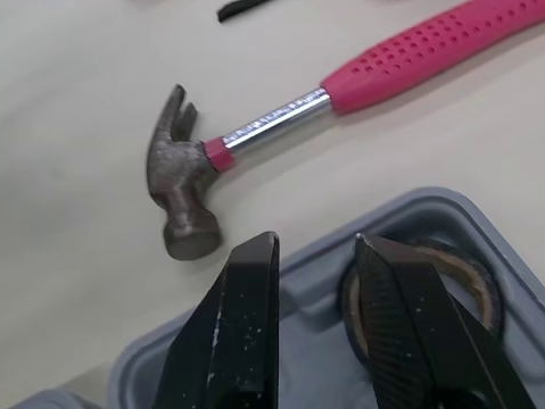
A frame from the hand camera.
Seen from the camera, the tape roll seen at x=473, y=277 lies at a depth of 116 mm.
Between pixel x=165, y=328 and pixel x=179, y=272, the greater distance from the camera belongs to pixel x=179, y=272.
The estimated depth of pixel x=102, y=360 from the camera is 156 mm.
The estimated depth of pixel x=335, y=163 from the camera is 164 mm.
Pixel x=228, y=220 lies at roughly 167 mm from the camera.
